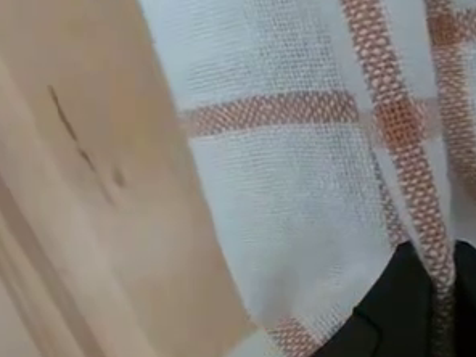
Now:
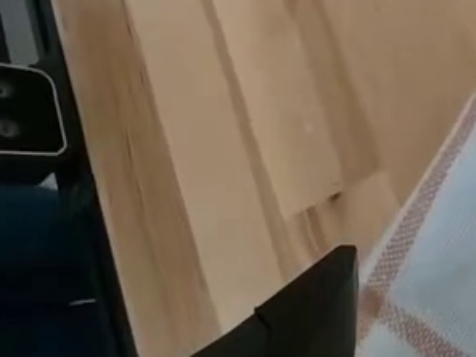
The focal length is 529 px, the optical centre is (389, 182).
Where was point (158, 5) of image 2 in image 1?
out of view
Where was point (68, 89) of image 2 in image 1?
out of view
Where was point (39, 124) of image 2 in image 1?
out of view
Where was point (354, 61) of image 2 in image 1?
out of view
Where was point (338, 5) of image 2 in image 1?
out of view
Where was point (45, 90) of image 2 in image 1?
out of view
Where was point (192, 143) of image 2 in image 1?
out of view
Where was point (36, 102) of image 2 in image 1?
out of view
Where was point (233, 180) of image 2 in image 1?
out of view
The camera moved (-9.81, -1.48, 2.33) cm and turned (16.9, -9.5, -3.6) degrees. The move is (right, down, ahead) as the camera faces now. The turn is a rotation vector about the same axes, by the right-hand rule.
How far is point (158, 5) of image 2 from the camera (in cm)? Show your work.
In image 1: out of view, so can't triangulate
Depth by eye ≈ 21.6 cm
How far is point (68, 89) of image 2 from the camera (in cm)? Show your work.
In image 1: out of view, so can't triangulate
Depth by eye ≈ 24.2 cm
